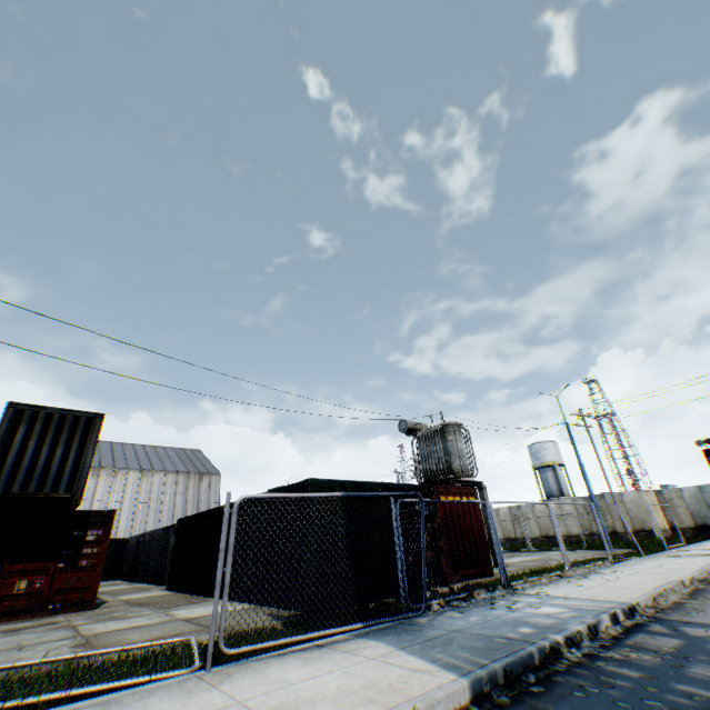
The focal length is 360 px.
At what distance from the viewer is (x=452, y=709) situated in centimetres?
354

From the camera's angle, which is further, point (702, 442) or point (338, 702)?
point (702, 442)

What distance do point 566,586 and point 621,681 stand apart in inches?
256

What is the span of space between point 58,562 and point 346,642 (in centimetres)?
1148

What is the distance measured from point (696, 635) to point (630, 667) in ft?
6.90

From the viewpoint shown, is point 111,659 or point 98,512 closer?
point 111,659

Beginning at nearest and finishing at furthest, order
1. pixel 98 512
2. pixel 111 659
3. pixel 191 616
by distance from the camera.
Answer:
pixel 111 659 → pixel 191 616 → pixel 98 512

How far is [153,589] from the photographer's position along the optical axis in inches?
681

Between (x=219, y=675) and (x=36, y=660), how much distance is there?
3.47m

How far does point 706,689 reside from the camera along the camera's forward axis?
3.65 m

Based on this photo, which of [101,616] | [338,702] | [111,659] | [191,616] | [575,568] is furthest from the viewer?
[575,568]

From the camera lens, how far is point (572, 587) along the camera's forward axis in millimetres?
9131

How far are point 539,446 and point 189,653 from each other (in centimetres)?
5452

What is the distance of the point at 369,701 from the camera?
135 inches

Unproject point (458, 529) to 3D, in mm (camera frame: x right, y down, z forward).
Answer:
(3674, 6297, 12588)

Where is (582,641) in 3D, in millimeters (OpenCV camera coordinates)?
(3416, 4339, 5304)

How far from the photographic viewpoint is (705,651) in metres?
4.69

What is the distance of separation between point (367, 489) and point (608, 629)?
621 centimetres

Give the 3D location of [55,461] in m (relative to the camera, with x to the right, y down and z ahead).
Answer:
(-9.55, 3.49, 11.29)

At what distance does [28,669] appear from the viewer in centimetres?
534

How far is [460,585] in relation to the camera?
11.1 metres

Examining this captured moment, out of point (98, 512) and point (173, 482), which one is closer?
point (98, 512)

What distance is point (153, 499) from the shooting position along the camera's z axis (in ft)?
144
